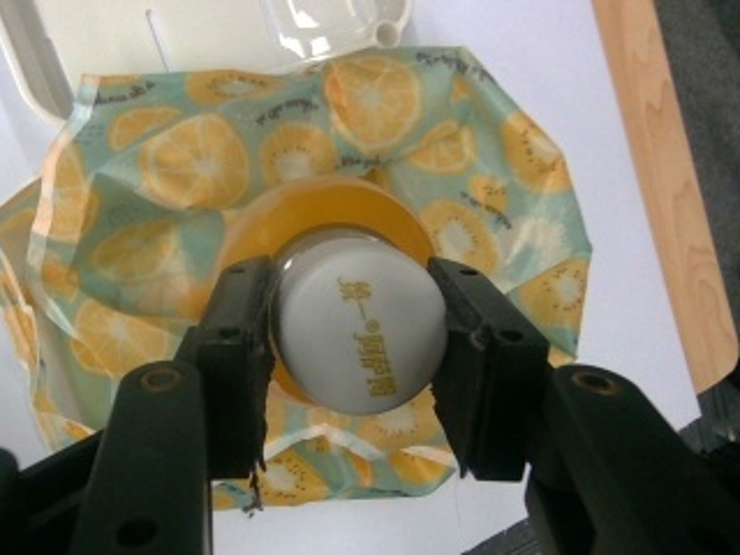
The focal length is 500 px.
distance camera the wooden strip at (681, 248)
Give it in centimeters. roughly 39.0 centimeters
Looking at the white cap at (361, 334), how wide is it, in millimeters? roughly 30 millimeters
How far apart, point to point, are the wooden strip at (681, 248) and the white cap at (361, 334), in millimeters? roughly 419 millimeters
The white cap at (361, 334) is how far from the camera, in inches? roughly 3.5 inches
